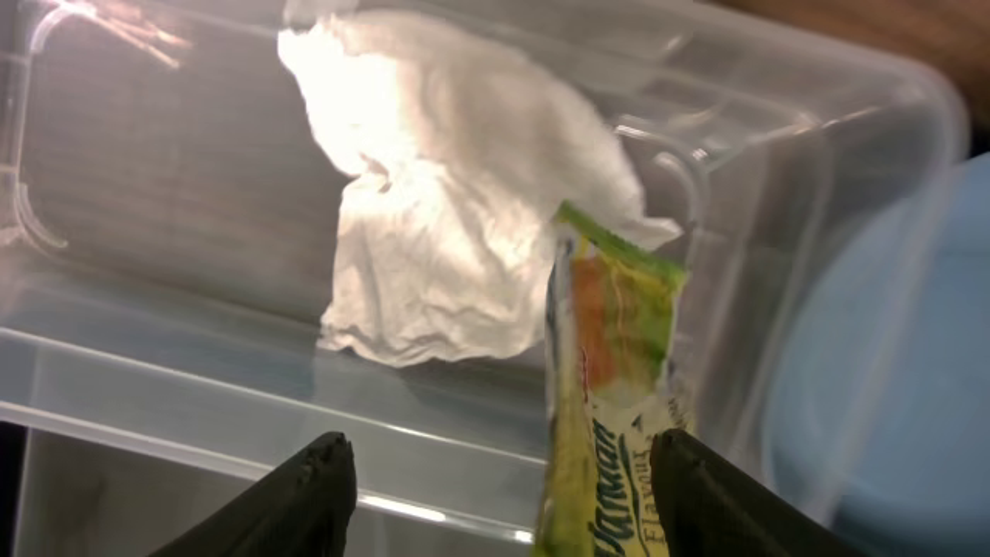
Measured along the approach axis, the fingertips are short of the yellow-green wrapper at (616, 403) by 3.7 centimetres.
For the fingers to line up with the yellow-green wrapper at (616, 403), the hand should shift 3.3 centimetres to the right.
